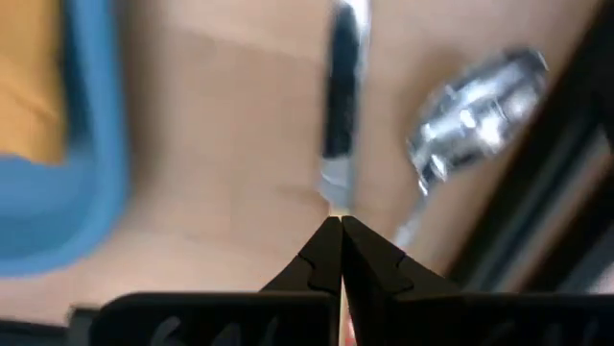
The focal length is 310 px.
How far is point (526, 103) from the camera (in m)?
0.13
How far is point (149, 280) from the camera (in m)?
0.18
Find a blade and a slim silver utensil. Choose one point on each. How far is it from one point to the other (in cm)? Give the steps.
Blade: at (348, 49), depth ≈ 13.1 cm
Slim silver utensil: at (481, 109), depth ≈ 13.1 cm
Offset in the image plane ≈ 6.1 cm
Depth offset = 13.1 − 13.1 = 0.0 cm
Distance = √(offset in the image plane² + depth offset²) = √(6.1² + 0.0²) = 6.1 cm
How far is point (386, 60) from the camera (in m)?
0.14
